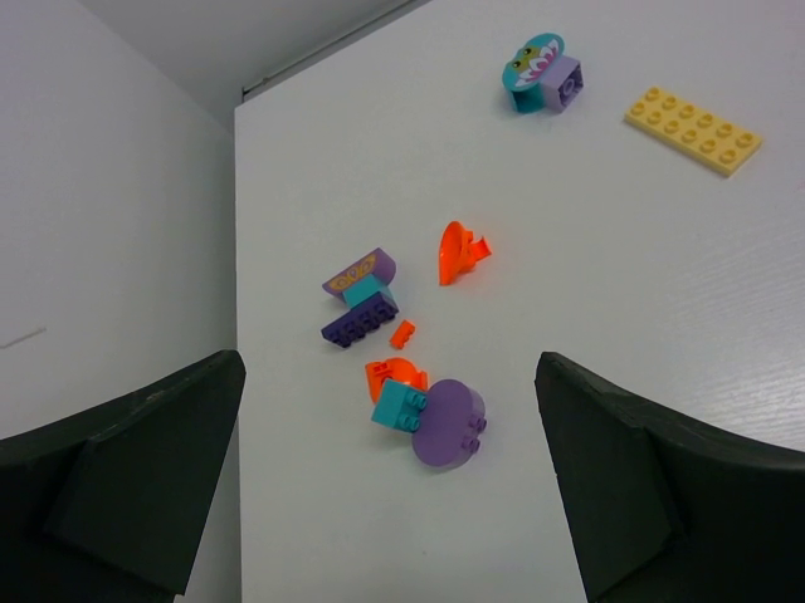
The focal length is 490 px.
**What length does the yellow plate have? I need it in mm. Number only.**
96

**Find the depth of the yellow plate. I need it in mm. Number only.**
375

